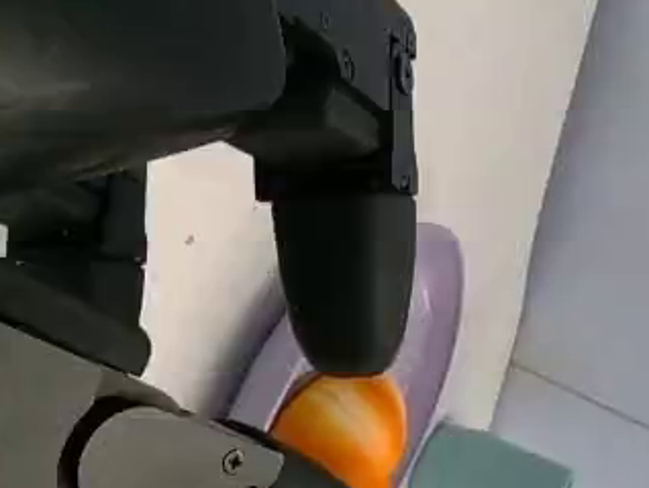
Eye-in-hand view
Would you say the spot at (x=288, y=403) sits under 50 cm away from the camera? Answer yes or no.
Yes.
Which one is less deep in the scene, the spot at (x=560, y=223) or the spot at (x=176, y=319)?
The spot at (x=176, y=319).
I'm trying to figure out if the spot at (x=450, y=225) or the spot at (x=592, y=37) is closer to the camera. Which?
The spot at (x=450, y=225).
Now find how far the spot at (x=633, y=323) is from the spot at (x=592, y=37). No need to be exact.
Approx. 21 cm.
